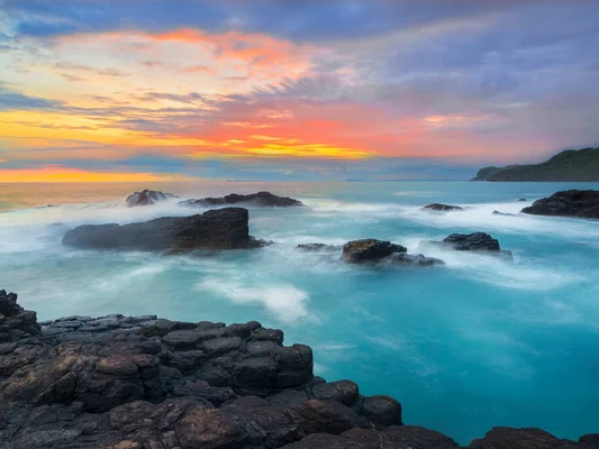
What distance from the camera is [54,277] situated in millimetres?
19393

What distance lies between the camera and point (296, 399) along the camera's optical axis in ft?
22.6

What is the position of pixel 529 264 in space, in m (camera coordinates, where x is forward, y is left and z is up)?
(21.83, -13.48, -2.34)

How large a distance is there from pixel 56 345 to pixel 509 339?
42.0ft

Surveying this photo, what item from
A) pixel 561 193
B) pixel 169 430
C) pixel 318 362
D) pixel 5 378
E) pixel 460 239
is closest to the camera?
pixel 169 430

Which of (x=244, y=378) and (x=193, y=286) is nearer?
(x=244, y=378)

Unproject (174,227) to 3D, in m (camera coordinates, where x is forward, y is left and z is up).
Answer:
(26.77, 8.82, -0.21)

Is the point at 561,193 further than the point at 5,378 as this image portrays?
Yes

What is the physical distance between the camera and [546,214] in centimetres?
4072

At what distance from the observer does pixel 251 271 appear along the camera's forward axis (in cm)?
2068

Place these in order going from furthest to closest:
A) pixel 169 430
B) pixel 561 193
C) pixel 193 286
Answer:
pixel 561 193, pixel 193 286, pixel 169 430

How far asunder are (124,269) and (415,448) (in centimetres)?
1930

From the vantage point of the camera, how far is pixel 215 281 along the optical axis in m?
18.7

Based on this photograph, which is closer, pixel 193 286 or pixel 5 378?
pixel 5 378

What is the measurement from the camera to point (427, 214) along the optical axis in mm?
46441

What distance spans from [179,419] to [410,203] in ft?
212

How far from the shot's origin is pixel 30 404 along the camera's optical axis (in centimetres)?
544

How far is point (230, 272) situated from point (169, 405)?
15.2 metres

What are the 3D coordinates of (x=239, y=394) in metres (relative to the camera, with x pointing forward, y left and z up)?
(6.96, 1.10, -3.14)

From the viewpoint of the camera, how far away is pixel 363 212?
5166 cm

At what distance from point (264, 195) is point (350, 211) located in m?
12.8

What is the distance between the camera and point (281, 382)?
287 inches

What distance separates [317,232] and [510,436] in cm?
2891
